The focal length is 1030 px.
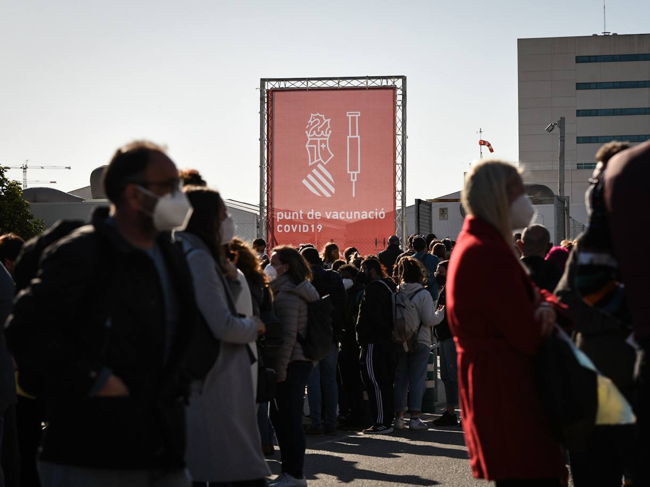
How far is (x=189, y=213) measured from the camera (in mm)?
3669

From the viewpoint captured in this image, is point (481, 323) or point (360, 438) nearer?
point (481, 323)

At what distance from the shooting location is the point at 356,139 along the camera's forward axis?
2548cm

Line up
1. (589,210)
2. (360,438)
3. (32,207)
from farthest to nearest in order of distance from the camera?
(32,207) → (360,438) → (589,210)

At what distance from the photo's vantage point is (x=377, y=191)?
2531 centimetres

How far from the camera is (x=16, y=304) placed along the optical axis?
3.31m

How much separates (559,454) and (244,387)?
1.63 m

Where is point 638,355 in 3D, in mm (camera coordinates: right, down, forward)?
(1164, 415, 3827)

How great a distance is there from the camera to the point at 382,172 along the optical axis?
83.0 feet

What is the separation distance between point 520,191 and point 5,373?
11.7 feet

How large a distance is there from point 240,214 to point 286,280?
36.9m

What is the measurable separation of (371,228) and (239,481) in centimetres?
2068

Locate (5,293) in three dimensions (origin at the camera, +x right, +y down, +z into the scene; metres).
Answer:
(-2.01, 0.31, 6.48)

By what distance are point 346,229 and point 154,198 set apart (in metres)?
22.0

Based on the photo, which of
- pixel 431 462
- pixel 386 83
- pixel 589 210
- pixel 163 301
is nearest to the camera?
pixel 163 301

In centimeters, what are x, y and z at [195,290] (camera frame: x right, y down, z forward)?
(-58, 21, 461)

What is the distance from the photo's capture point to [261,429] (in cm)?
956

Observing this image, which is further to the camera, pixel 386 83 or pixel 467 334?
pixel 386 83

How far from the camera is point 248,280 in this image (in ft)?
23.4

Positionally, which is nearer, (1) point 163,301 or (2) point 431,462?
(1) point 163,301

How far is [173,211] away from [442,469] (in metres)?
5.65

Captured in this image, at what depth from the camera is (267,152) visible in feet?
84.8

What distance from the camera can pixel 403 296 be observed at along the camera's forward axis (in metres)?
11.2
